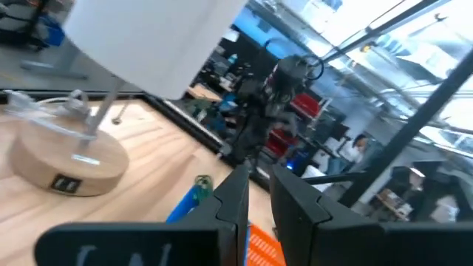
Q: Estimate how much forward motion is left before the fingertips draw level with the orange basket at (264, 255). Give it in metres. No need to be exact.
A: Close to 0.22 m.
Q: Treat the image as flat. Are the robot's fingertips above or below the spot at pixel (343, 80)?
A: The robot's fingertips appear below the spot at pixel (343, 80) in the image.
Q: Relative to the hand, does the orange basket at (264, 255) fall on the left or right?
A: Right, no doubt.
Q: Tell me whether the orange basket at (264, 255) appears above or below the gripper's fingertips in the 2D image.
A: In the 2D image, the orange basket at (264, 255) is below the gripper's fingertips.
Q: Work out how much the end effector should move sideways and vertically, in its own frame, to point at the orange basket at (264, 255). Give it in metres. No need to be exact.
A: It's 0.03 m right and 0.28 m down.
